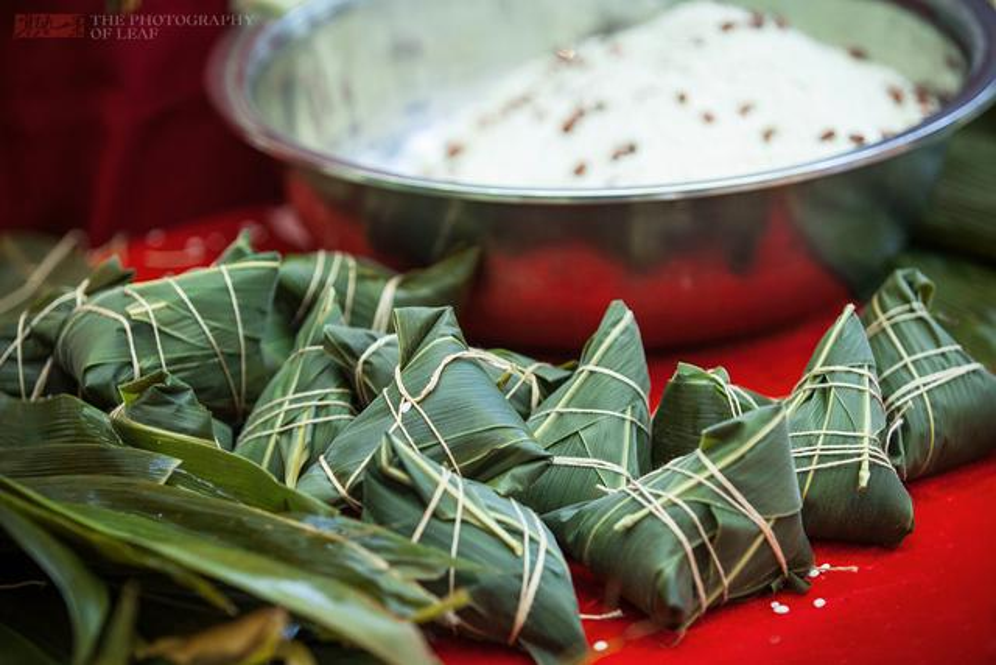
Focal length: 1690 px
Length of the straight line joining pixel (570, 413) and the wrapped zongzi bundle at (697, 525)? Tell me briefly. Just about 8.4 centimeters.
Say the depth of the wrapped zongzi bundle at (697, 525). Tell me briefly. Its depth is about 62.8 centimeters.
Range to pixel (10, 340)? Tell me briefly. I'd estimate 75.1 centimeters.
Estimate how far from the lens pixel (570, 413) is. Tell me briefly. About 68.8 centimeters from the camera.
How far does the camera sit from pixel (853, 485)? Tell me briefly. Around 66.5 centimeters.
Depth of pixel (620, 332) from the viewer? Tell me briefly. The camera is 70.5 centimeters from pixel (620, 332).
